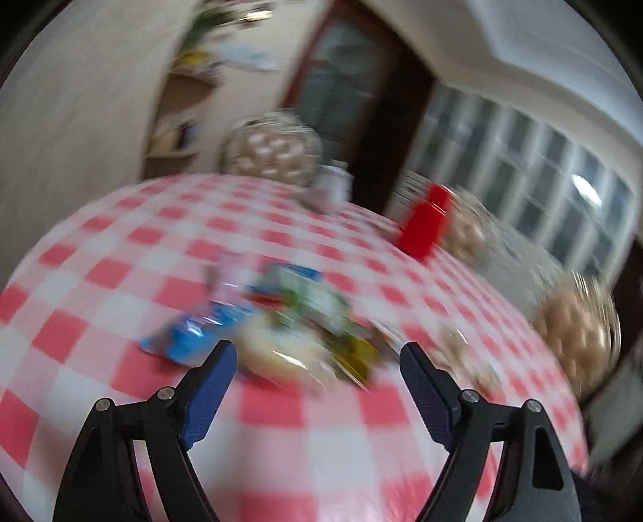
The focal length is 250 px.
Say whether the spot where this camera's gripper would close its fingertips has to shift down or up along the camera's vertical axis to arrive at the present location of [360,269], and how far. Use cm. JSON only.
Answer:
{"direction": "up", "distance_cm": 4.6}

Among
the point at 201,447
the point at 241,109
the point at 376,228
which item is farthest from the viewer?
the point at 241,109

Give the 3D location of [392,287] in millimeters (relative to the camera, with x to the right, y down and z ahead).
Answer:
(139, 23, 450)

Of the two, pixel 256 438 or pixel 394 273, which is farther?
pixel 394 273

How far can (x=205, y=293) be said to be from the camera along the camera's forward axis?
0.263 m

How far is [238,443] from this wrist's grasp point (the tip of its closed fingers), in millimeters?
103

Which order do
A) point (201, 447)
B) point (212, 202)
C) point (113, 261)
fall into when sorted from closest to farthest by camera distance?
1. point (201, 447)
2. point (113, 261)
3. point (212, 202)

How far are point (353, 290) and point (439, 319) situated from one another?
0.176 metres

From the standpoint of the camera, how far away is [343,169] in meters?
0.657

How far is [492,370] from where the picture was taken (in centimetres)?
31.5

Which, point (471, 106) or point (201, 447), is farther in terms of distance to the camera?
point (471, 106)

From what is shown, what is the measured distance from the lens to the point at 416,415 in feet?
0.679

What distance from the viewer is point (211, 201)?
504mm

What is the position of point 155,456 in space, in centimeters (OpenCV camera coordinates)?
(-4.4, 4.9, 4.2)

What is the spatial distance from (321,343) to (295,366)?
36 mm

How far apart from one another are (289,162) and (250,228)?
3.121 ft

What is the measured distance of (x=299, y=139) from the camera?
4.022 ft

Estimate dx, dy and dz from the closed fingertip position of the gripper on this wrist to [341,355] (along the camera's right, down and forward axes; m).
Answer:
(0.022, 0.042, 0.096)

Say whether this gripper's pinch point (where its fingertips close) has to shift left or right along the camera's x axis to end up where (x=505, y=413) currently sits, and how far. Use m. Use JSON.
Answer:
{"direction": "right", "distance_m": 0.067}

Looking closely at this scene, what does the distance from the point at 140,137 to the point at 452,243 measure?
148.5 centimetres

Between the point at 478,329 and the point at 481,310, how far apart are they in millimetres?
128

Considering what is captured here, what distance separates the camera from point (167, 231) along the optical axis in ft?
1.111

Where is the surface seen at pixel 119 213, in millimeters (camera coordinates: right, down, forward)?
(-353, -110, 325)

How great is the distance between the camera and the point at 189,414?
63mm

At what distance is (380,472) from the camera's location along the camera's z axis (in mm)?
148

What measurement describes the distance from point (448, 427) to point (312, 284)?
16.8 cm
